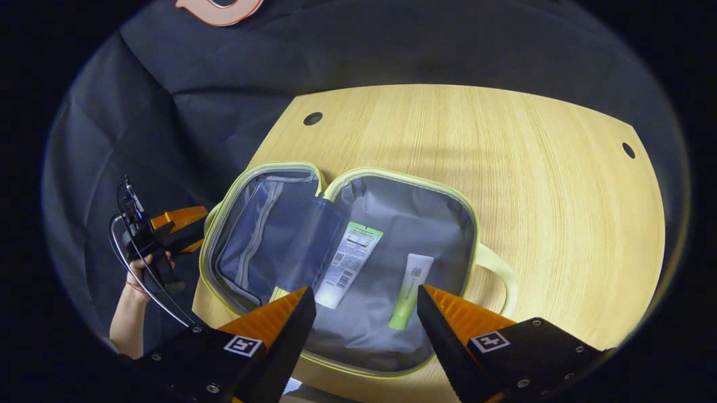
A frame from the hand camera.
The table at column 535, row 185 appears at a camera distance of 28 centimetres.
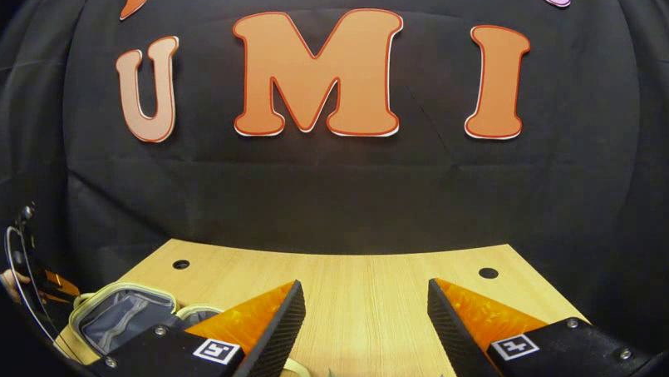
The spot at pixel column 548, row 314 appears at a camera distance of 37 centimetres.
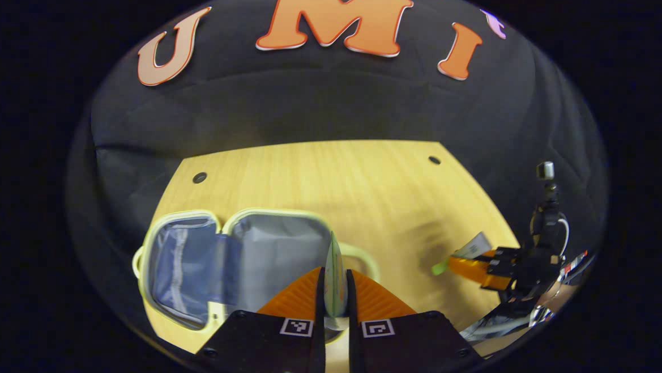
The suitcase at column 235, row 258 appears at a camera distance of 30 centimetres.
